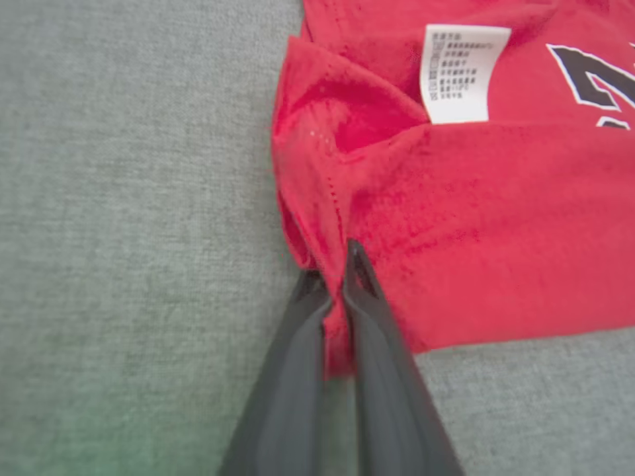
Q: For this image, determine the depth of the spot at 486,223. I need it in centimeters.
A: 10.3 centimeters
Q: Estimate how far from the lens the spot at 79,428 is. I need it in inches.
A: 3.0 inches
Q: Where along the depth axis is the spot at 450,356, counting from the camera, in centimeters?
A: 9.4 centimeters
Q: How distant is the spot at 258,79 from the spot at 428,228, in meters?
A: 0.078 meters
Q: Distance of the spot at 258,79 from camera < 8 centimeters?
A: no
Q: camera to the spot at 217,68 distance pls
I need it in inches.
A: 4.5 inches
